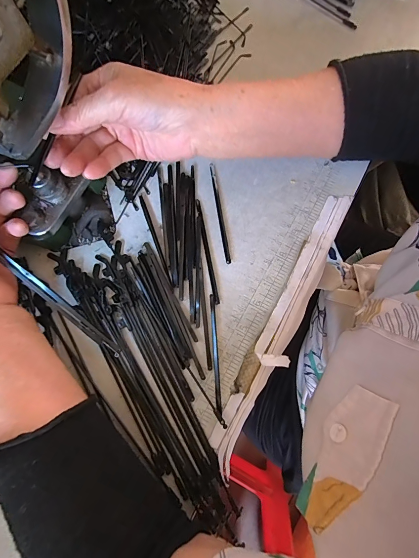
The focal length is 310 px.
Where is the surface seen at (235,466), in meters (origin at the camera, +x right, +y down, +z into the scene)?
(0.069, 0.458, 0.772)

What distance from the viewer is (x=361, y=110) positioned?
9.22 inches

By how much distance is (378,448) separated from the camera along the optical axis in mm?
192

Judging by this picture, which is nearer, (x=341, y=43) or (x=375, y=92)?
(x=375, y=92)

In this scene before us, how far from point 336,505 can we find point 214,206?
241mm

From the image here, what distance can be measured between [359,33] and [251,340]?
343mm

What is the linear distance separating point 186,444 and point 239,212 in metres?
0.203

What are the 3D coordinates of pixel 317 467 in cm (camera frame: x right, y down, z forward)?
(7.6, 13.0, 21.4)

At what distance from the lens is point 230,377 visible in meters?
0.263

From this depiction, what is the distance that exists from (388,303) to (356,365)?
5.8cm

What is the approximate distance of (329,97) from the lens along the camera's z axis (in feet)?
0.766

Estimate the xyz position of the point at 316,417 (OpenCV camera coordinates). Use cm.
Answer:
(8.5, 10.8, 24.1)

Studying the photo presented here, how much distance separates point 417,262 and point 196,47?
0.986 ft

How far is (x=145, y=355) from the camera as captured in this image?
0.272m

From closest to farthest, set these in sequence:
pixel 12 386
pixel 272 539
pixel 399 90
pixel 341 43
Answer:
pixel 12 386, pixel 399 90, pixel 341 43, pixel 272 539

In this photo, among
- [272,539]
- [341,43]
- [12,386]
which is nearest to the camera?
[12,386]

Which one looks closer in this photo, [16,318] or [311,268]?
[16,318]

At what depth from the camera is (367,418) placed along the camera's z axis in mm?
209

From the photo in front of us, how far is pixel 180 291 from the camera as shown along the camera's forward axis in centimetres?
27.8

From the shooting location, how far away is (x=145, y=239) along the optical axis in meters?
0.291

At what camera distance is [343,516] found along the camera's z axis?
17.5cm

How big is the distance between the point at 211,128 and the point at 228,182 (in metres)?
0.066
